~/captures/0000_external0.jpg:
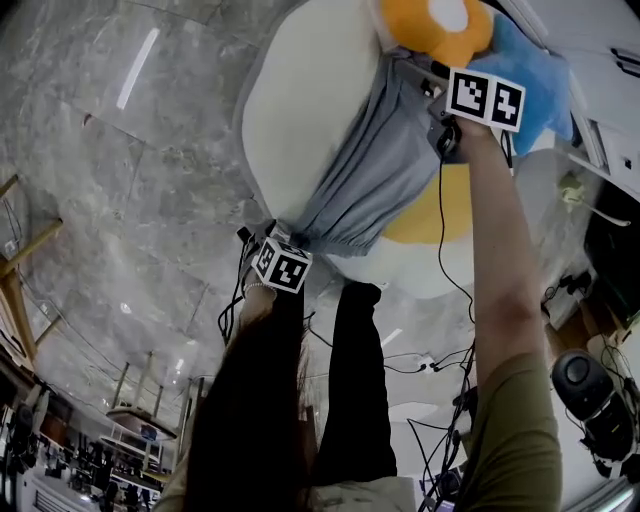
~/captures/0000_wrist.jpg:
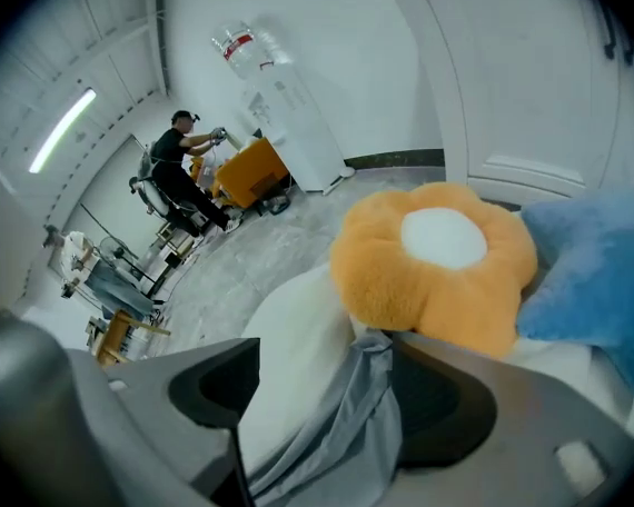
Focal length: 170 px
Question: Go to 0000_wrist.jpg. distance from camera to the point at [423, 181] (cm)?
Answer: 65.8 cm

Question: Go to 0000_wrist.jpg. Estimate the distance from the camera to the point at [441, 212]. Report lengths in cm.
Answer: 20.5 cm

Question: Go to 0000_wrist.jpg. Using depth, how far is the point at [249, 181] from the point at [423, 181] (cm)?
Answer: 121.1 cm

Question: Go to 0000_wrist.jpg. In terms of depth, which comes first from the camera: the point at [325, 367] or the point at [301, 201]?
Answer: The point at [325, 367]

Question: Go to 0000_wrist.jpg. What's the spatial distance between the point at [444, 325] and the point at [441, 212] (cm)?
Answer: 16.2 cm

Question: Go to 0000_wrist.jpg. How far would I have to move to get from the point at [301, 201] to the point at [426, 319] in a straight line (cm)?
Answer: 117.7 cm

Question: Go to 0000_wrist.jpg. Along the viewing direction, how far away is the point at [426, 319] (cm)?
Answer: 13.0 cm

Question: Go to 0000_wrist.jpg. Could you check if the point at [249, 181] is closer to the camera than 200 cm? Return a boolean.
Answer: True

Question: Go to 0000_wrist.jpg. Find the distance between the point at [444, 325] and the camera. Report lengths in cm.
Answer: 12.1 cm

